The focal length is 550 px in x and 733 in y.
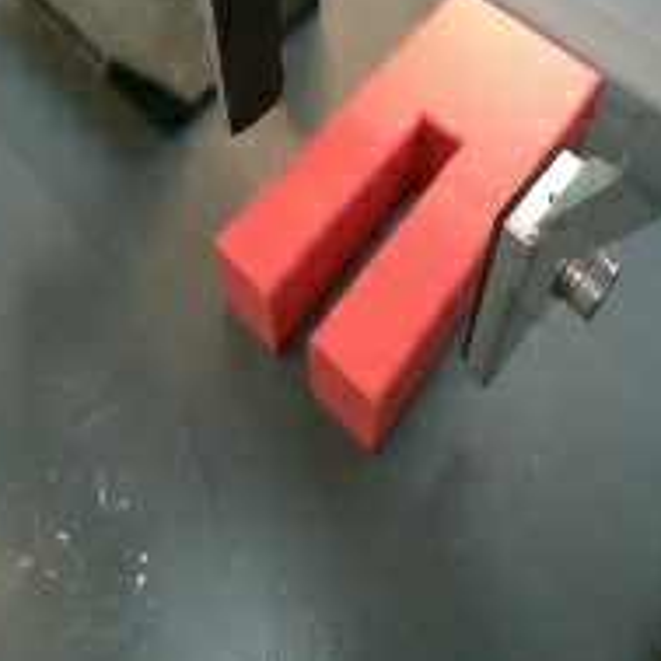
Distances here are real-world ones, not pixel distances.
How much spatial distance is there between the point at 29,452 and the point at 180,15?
15.3 centimetres

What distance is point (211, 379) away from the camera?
0.172 m

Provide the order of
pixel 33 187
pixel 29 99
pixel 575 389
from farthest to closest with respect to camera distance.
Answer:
pixel 29 99
pixel 33 187
pixel 575 389

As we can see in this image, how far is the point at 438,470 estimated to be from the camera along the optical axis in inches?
6.21

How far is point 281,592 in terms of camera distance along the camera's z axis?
0.476ft

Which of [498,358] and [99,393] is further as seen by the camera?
[99,393]

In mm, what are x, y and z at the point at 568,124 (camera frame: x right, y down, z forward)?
(81, -52, 182)

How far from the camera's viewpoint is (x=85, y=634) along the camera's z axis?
5.58 inches

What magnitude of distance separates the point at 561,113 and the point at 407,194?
0.182ft

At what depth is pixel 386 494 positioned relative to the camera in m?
0.155

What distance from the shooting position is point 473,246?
0.160 meters

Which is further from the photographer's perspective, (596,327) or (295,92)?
(295,92)

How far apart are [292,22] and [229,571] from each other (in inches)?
7.05

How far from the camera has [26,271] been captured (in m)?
0.191

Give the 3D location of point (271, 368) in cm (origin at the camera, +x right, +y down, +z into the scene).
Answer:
(-1.9, 0.9, 17.3)

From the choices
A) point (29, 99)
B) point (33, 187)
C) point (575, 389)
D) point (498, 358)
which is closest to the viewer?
point (498, 358)

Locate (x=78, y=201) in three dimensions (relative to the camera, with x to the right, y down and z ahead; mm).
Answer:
(-95, -37, 204)

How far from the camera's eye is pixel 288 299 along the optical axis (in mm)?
164

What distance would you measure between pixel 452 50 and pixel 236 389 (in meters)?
0.120

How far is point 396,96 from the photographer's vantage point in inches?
7.40

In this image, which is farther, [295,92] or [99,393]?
[295,92]

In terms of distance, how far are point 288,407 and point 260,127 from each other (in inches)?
3.73

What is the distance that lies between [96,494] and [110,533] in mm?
10
